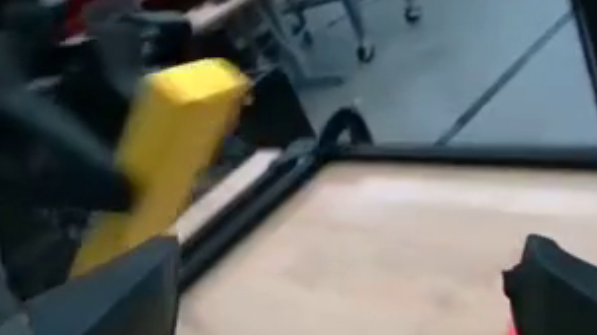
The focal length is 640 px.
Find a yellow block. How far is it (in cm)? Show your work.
Location: (165, 145)
Edges: (115, 152), (192, 187)
Size in pixels = sqrt((192 - 115)^2 + (187 - 152)^2) = 85 px
Actual size ≈ 2.7 cm
Distance from the camera = focal length * actual size / size in pixels = 640 * 2.7 / 85 = 20.3 cm
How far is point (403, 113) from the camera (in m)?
3.163
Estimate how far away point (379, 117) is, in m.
3.261
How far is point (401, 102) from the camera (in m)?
3.306
